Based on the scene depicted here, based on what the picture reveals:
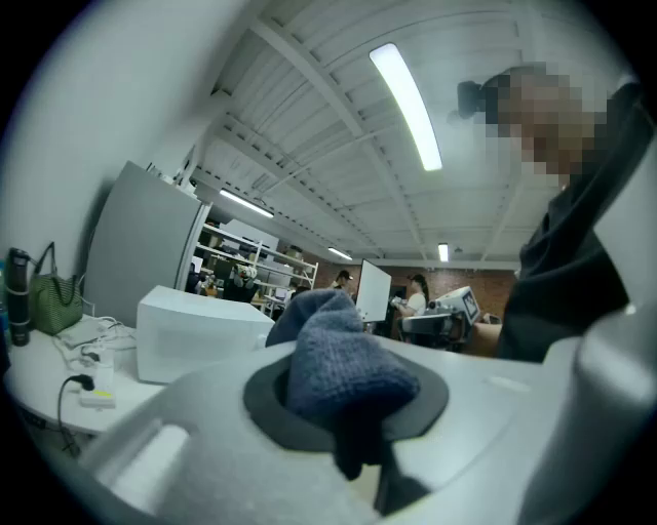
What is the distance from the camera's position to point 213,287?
2201 mm

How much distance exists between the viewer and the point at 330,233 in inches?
183.53

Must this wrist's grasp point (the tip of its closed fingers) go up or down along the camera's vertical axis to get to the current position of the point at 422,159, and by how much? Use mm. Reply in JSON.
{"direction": "up", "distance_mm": 997}

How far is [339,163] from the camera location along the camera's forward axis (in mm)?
1986

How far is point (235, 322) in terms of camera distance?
432 millimetres

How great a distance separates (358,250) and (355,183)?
3.53 m

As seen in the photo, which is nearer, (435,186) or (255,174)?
(435,186)

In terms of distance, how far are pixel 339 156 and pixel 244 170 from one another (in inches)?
70.80

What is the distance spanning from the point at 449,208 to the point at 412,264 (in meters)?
2.66

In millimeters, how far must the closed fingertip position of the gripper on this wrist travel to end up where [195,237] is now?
997

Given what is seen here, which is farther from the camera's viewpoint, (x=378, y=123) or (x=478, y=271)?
(x=478, y=271)

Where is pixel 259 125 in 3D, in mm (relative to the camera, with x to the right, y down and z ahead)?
(-954, -1717, 1453)

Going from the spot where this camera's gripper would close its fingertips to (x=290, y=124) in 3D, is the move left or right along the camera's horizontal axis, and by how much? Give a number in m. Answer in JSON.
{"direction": "left", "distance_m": 0.543}

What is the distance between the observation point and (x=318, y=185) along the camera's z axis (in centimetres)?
254.0

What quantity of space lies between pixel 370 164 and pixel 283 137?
3.964ft

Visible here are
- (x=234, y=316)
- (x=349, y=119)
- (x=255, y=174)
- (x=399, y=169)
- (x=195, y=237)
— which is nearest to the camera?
(x=234, y=316)

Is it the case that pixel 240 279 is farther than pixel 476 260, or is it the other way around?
pixel 476 260

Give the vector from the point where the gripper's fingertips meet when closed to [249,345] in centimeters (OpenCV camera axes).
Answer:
(-30.9, 24.4, 35.8)

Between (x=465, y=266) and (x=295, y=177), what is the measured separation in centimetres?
483.6

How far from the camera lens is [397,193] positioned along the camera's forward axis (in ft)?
6.80

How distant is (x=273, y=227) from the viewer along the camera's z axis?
163.67 inches

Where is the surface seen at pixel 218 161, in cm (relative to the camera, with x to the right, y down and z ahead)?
(-211.2, -181.4, 210.7)

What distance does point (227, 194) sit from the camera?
93.56 inches

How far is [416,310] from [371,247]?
3.10m

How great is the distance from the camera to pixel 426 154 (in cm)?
109.3

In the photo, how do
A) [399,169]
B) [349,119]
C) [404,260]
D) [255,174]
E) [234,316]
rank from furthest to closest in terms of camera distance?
[404,260] > [255,174] > [399,169] > [349,119] > [234,316]

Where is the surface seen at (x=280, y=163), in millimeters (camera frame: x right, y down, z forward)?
(-859, -1556, 2134)
